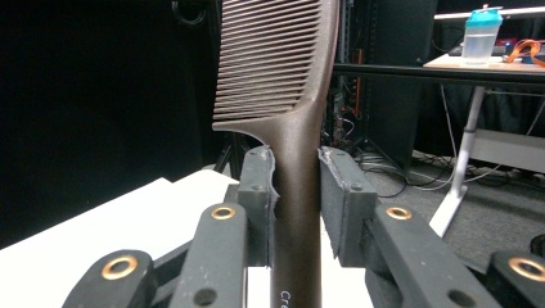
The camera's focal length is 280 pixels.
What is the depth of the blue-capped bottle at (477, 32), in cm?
79.3
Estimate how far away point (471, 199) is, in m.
1.396
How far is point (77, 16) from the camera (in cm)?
91.6
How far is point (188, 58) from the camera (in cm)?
131.8
